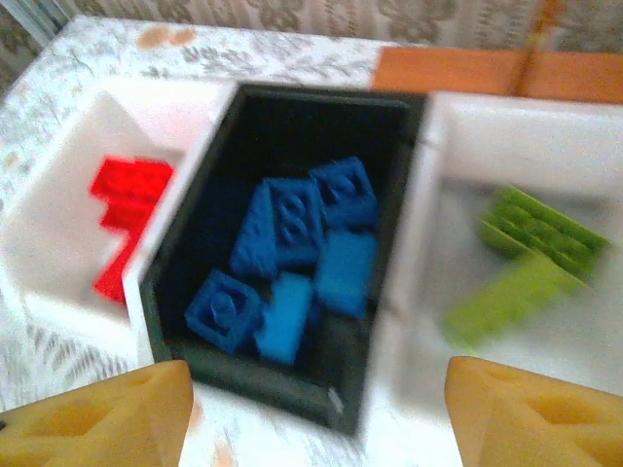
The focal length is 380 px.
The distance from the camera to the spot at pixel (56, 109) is 405 millimetres.
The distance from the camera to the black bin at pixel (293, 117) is 240 millimetres.
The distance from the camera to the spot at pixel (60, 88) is 422 millimetres.
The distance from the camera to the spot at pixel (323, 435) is 214 millimetres.
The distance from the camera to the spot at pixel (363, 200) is 228 millimetres.
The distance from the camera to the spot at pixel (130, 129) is 303 millimetres.
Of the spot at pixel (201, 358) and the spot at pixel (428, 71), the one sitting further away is the spot at pixel (428, 71).
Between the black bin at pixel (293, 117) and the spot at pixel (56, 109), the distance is 318 millimetres.
